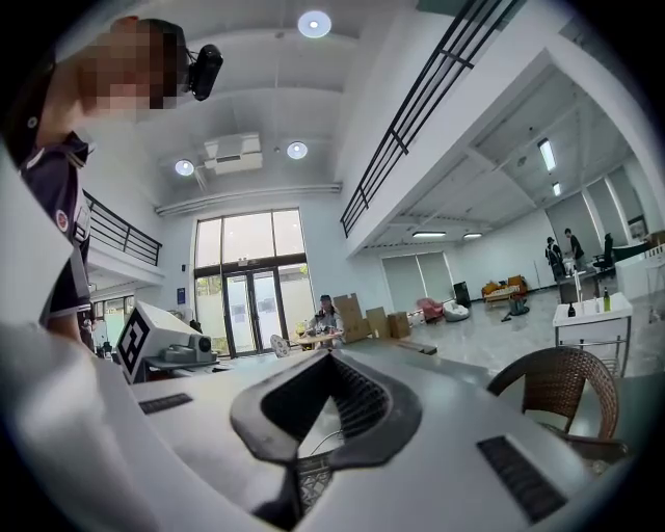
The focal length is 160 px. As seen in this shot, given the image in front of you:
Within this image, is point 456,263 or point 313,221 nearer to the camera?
point 313,221

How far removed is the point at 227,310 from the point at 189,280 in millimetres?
1341

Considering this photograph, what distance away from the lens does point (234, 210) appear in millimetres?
4146

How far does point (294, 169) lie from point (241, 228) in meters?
2.55

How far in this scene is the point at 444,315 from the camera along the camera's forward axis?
430.4 cm

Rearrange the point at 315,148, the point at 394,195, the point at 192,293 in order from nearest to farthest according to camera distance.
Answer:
the point at 394,195
the point at 192,293
the point at 315,148

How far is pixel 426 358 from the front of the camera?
1.96 meters

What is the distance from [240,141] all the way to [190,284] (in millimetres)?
3870

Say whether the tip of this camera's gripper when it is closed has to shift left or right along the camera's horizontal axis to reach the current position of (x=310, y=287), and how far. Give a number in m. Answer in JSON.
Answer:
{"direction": "left", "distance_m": 0.614}

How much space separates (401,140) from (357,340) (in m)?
4.32

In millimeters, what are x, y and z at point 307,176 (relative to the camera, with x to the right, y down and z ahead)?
(-828, -3135, 4633)

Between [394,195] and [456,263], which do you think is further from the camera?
[456,263]

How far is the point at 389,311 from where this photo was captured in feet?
14.78

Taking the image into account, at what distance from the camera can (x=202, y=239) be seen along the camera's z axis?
153.05 inches

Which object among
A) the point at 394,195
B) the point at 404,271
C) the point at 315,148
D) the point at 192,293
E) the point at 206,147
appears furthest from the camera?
the point at 404,271

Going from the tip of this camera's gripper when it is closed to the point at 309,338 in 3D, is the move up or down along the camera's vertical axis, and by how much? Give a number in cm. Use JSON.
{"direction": "down", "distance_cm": 75.7}

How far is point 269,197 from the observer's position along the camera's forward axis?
4425 millimetres

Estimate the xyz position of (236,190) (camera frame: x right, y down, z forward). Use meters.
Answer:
(-2.860, -2.432, 3.959)

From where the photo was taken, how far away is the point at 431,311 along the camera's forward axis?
4.47 metres

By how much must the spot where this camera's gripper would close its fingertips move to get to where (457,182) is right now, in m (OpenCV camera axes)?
(2.107, -1.562, 1.909)

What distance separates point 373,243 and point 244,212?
4.04 meters

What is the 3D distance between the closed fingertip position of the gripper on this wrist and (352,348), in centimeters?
360.7

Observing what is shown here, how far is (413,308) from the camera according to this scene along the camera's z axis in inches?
187.50

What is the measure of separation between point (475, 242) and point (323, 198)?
5.47 meters

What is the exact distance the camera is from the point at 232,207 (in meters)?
4.13

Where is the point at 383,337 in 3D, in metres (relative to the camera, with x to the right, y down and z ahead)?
(1.422, 1.797, 4.058)

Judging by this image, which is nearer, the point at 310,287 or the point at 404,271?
the point at 310,287
